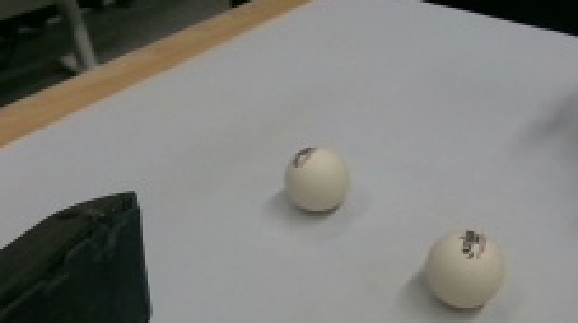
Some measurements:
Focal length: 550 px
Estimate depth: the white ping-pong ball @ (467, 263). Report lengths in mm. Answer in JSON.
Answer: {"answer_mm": 268}
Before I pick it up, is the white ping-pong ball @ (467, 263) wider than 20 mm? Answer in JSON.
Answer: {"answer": true}
